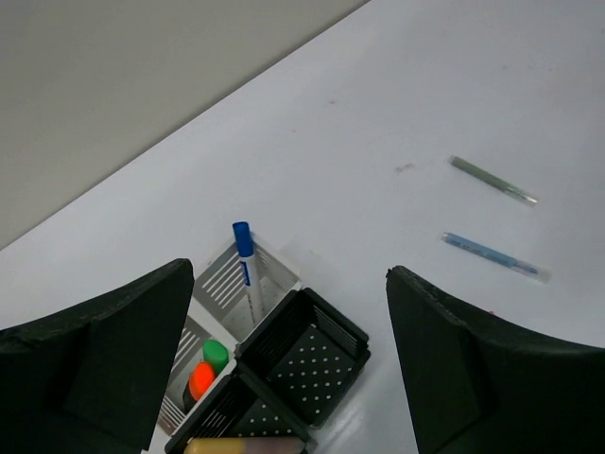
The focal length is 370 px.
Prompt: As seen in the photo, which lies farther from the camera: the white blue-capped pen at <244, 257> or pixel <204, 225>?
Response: pixel <204, 225>

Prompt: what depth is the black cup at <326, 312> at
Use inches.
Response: 12.4 in

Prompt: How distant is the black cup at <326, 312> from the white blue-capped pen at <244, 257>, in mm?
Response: 92 mm

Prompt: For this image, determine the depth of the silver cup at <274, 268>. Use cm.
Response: 37.2 cm

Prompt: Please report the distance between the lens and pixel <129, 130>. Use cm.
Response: 53.7 cm

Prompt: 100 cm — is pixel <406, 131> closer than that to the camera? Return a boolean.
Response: true

